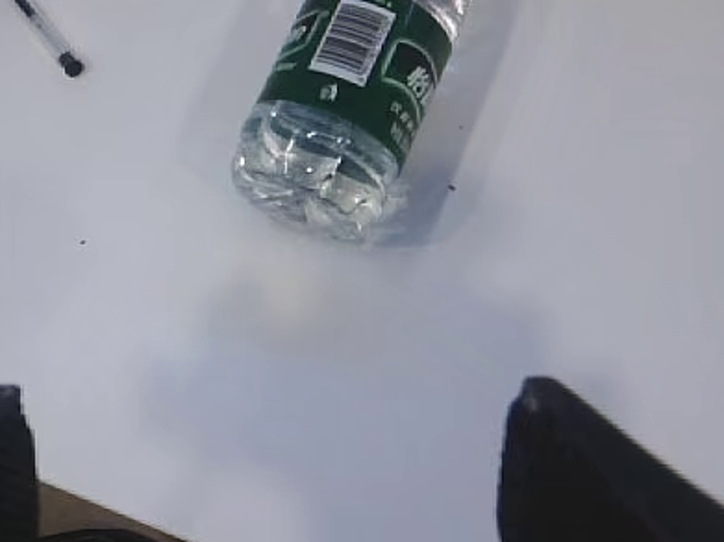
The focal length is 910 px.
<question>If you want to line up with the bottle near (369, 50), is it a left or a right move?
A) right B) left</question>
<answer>A</answer>
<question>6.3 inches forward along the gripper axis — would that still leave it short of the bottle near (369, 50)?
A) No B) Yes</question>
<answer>B</answer>
